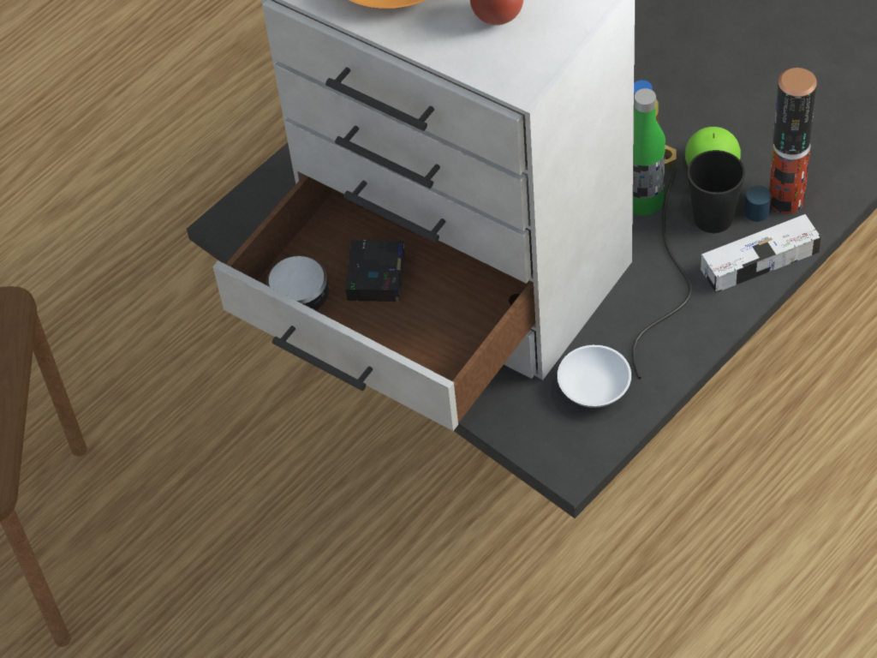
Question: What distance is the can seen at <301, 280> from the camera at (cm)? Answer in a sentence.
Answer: The estimated depth of the can seen at <301, 280> from the camera is 299 centimetres.

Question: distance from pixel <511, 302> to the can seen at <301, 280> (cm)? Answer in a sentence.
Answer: Measured in 3D, the distance from pixel <511, 302> to the can seen at <301, 280> is 29 centimetres.

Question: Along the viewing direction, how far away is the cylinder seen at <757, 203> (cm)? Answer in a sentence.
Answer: Judging by eye, the cylinder seen at <757, 203> is 316 centimetres from the camera.

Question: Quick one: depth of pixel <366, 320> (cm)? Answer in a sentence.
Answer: The distance from the camera to pixel <366, 320> is 298 centimetres.

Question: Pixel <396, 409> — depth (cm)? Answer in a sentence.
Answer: Pixel <396, 409> lies at roughly 388 centimetres from the camera.

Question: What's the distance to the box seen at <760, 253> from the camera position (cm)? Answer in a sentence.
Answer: Looking through the camera, the box seen at <760, 253> is about 311 centimetres away.

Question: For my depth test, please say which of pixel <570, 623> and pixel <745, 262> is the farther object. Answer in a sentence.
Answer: In this photo, of pixel <570, 623> and pixel <745, 262>, the more distant one is pixel <570, 623>.

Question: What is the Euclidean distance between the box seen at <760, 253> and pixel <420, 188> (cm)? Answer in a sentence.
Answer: Measured point to point, the box seen at <760, 253> and pixel <420, 188> are 56 centimetres apart.

